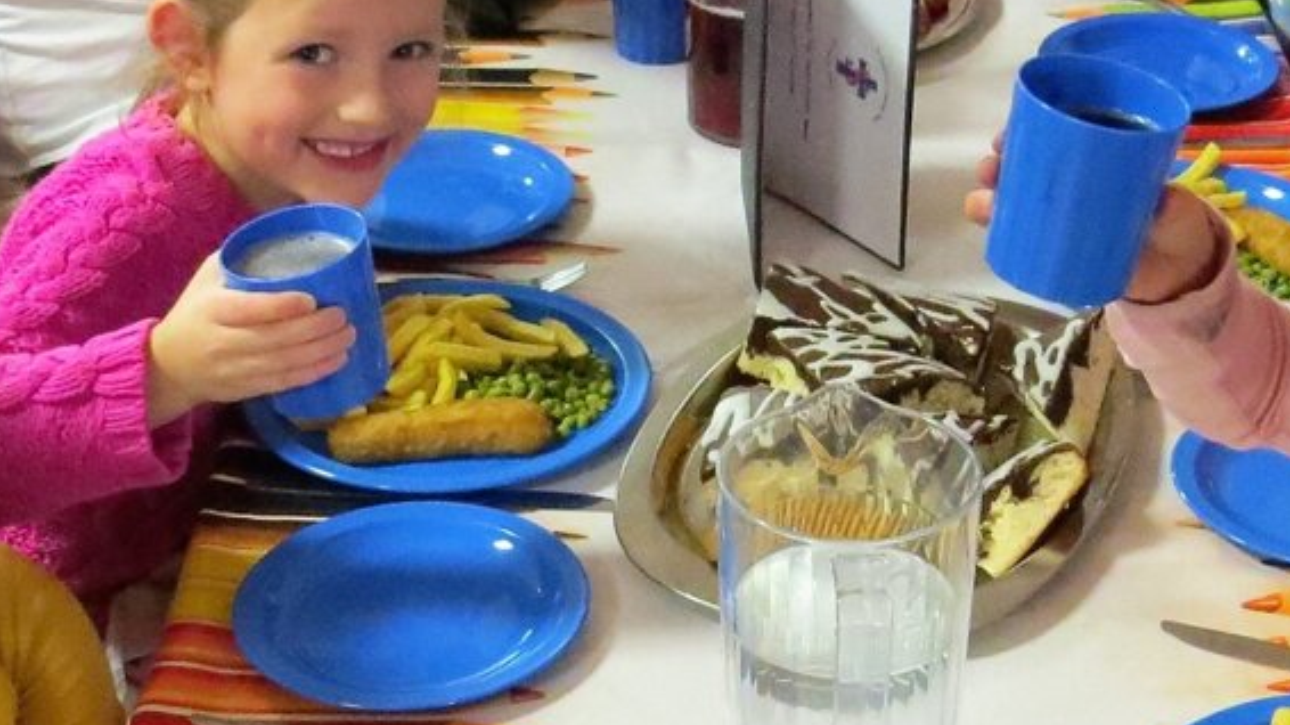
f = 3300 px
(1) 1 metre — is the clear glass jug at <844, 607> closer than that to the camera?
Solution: No
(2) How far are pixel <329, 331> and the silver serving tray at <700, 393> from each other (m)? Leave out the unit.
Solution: 0.26
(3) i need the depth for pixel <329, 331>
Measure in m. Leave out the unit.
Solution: 1.68
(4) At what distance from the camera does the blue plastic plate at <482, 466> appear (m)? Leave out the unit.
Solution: 1.81
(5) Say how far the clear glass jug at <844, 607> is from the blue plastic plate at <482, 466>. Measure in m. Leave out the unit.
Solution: 0.31
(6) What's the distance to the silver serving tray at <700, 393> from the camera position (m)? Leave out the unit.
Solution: 1.86
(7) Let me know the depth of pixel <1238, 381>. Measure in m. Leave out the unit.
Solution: 1.74
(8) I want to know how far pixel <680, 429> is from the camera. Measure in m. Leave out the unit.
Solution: 1.84
